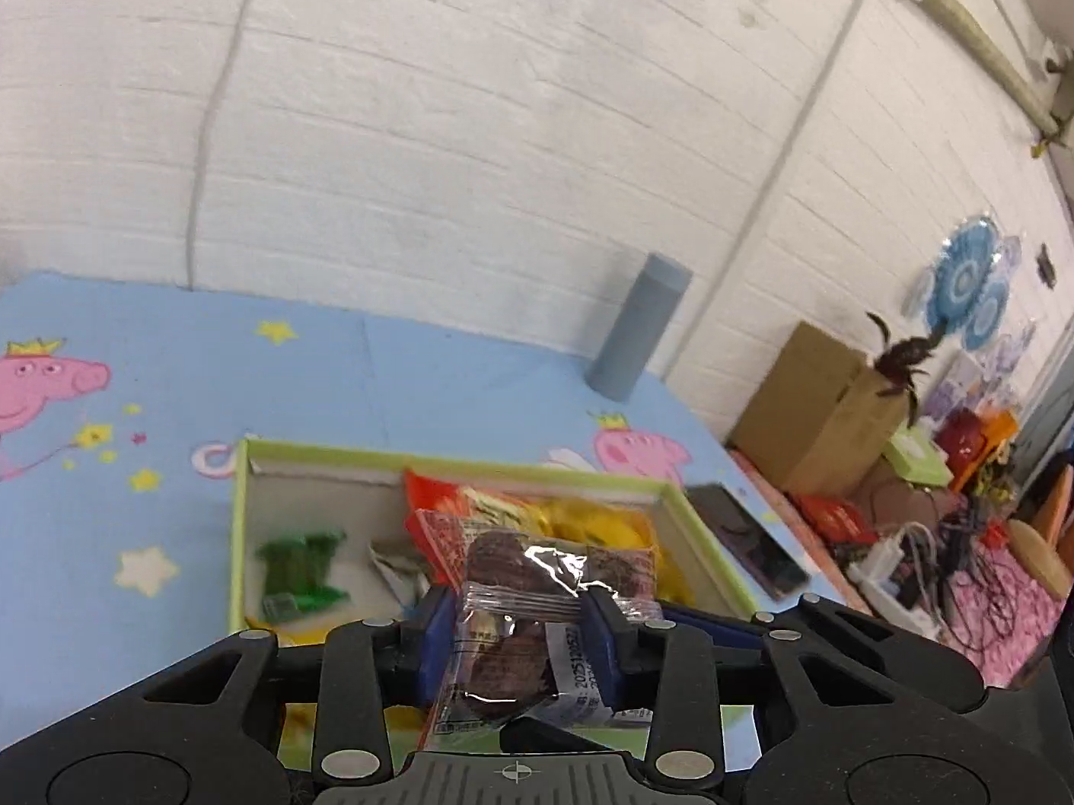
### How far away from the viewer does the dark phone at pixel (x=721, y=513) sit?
56.6 centimeters, roughly.

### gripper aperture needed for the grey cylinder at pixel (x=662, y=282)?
5.6 centimeters or so.

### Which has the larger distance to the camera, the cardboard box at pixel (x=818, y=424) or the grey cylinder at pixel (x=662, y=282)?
The cardboard box.

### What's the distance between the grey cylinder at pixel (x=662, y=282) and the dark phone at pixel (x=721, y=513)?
It's about 27.1 centimeters.

